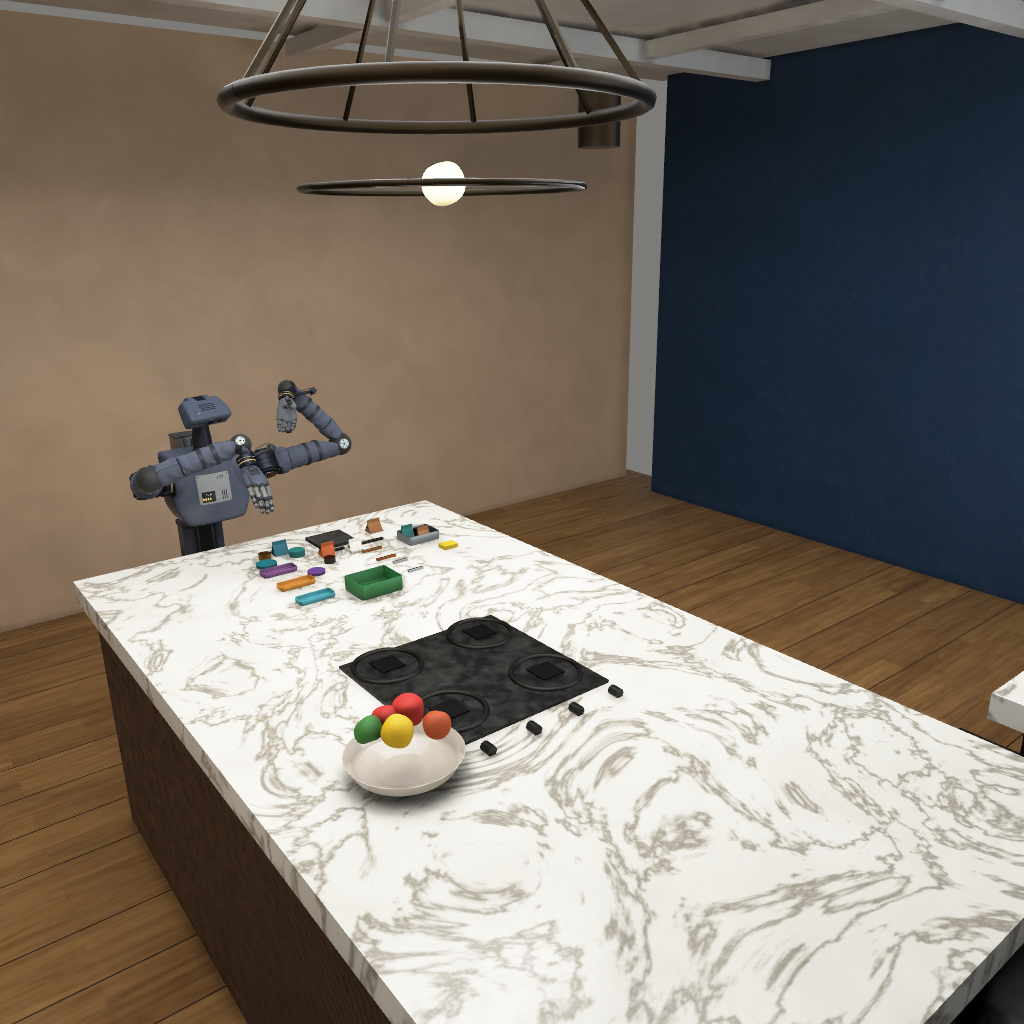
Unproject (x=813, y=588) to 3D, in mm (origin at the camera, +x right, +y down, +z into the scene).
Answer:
(1754, 445, 5051)

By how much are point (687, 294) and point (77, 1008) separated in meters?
5.405

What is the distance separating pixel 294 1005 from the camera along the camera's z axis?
192.8 cm

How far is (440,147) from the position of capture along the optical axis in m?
5.535

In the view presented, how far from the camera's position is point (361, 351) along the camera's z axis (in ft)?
18.179

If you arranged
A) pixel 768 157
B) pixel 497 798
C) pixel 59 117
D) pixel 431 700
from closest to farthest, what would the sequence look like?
pixel 497 798 < pixel 431 700 < pixel 59 117 < pixel 768 157

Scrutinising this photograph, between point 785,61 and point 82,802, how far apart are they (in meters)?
5.412

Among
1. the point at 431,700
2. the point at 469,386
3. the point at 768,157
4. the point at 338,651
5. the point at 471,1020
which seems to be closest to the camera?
the point at 471,1020

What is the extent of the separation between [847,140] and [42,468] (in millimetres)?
4852

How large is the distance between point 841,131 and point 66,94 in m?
4.186

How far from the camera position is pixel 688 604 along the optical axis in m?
4.862

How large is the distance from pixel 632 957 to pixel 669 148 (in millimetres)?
5789

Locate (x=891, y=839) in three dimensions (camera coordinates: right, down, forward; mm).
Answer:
(714, 616, 1634)

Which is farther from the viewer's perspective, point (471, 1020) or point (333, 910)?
point (333, 910)

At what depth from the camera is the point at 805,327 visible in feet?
18.117

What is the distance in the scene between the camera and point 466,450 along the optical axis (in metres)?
6.247

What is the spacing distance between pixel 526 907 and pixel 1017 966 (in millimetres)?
899

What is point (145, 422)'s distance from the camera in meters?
4.829

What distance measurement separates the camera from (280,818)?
1.714 metres

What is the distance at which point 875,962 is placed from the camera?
136.4 cm

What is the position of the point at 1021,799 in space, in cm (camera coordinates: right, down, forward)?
(102.2, 57.7, 174.1)

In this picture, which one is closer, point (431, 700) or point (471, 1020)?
point (471, 1020)

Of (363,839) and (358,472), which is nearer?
(363,839)
